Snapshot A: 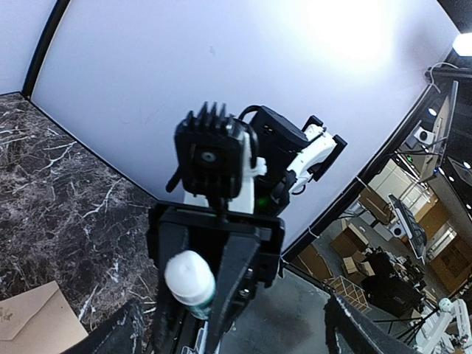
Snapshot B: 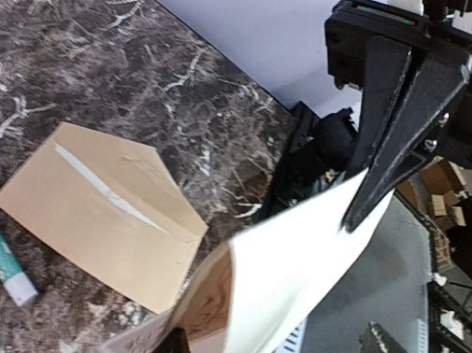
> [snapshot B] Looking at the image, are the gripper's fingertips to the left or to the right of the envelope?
right
